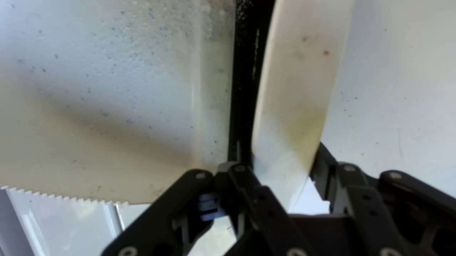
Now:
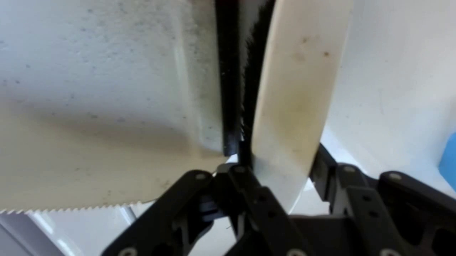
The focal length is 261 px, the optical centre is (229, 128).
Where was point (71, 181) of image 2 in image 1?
[65, 169]
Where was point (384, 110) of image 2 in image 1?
[405, 151]
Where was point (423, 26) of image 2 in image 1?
[444, 64]
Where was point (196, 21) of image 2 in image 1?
[215, 32]
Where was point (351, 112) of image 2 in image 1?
[368, 149]
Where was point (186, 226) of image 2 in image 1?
on the gripper
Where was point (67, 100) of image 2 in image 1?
[84, 94]
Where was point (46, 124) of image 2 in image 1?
[59, 115]
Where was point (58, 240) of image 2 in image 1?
[39, 252]
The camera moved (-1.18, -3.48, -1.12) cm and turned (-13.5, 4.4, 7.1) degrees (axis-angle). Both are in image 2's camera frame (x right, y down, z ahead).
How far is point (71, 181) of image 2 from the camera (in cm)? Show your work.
Same point in image 1: (65, 169)
Lens distortion: small
Corrected for the turn = (65, 169) rotated by (13.5, -4.4, -7.1) degrees = (42, 130)
Shift in y = 130 - 181 = -51 px
Pixels from centre = 130 - 128 = 2 px
Depth = (focal length × move down - pixels from centre × move ahead) / shift = (261 × (-3.48) - 2 × (-1.12)) / (-51) = (-908.28 - (-2.24)) / (-51) = -906.04 / (-51) = 17.8 cm
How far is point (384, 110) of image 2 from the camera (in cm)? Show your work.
Same point in image 1: (405, 151)
Lens distortion: small
Corrected for the turn = (405, 151) rotated by (13.5, -4.4, -7.1) degrees = (377, 69)
Shift in y = 69 - 110 = -41 px
Pixels from centre = 69 - 128 = -59 px
Depth = (focal length × move down - pixels from centre × move ahead) / shift = (261 × (-3.48) - (-59) × (-1.12)) / (-41) = (-908.28 - 66.08) / (-41) = -974.36 / (-41) = 23.8 cm
